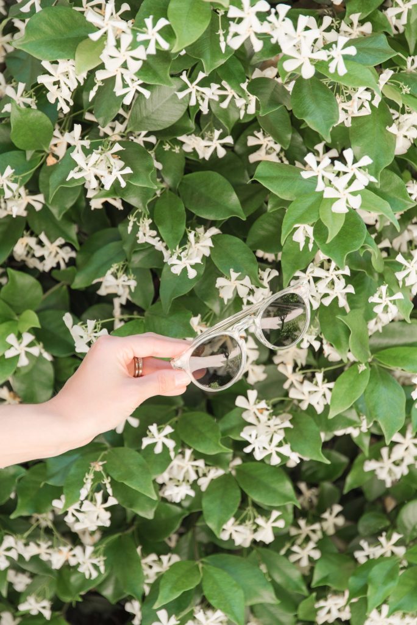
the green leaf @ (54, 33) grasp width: 44 mm
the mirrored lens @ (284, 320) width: 49 mm
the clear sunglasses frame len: 136 mm
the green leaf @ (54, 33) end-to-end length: 63 mm
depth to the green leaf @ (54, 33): 786 mm
